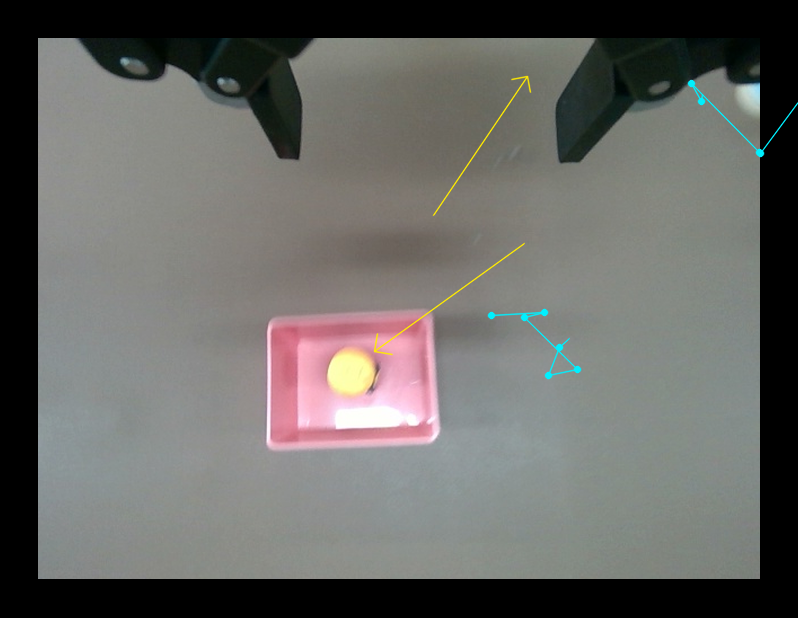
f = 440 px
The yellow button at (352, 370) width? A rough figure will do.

roughly 42 millimeters

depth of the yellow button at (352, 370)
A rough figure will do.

roughly 358 millimeters

